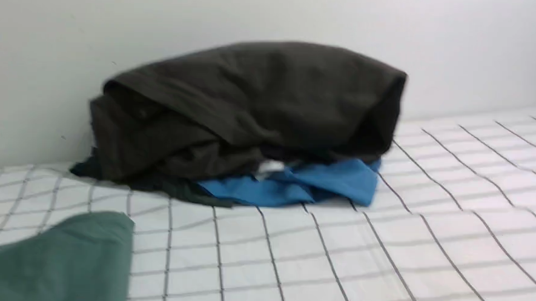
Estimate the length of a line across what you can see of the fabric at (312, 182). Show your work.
True size ≈ 19.2 cm
Edges: (199, 183), (377, 182)
Apparent size = √((377 − 199)² + (183 − 182)²) = 178 px
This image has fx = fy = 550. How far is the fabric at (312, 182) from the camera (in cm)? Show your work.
Distance = focal length × true size / apparent size = 550 × 19.2 / 178 = 59.3 cm
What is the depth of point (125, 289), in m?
0.456
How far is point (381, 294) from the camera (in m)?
0.430
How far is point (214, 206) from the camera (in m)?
0.601
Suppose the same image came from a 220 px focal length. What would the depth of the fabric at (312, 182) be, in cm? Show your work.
Distance = focal length × true size / apparent size = 220 × 19.2 / 178 = 23.7 cm
